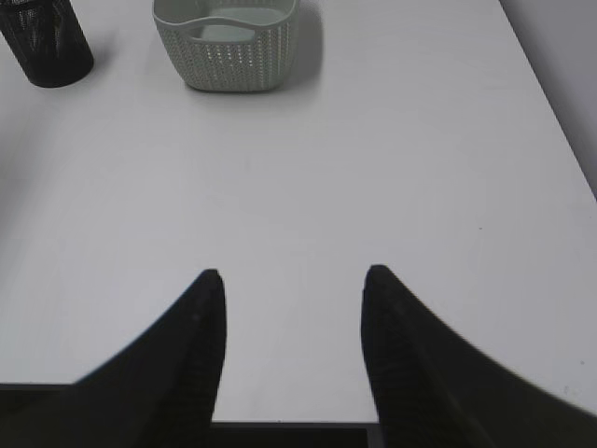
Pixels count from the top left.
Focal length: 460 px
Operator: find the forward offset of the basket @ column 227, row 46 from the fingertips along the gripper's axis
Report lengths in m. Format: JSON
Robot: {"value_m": 0.383}
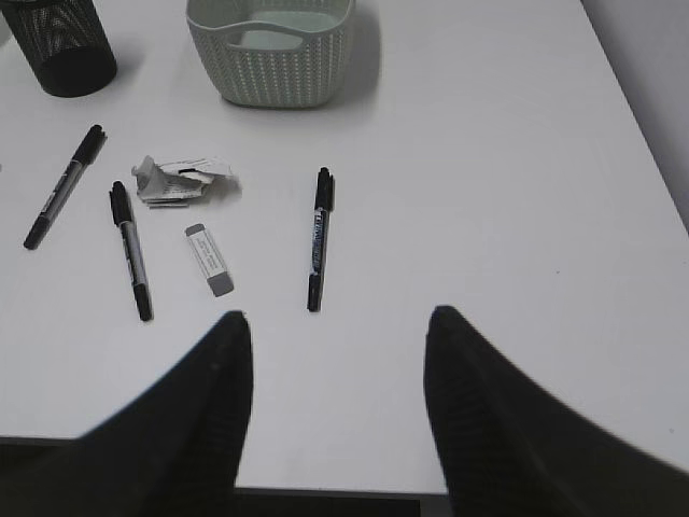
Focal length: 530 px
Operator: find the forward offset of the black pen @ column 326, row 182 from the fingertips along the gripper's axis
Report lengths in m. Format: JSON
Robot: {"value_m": 0.325}
